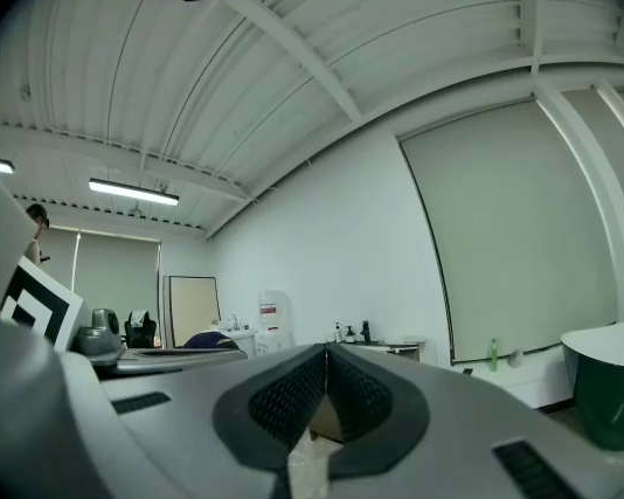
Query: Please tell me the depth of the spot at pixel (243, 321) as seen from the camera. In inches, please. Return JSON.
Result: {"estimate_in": 102.1}
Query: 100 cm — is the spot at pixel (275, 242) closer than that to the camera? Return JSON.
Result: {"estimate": false}
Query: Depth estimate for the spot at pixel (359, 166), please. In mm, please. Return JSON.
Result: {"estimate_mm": 1566}
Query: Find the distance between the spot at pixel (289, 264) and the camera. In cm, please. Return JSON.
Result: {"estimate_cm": 202.1}
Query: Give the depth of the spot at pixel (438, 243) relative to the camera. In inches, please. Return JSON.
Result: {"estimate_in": 46.9}
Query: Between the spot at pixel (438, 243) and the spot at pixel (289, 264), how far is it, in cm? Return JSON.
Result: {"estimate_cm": 152.4}
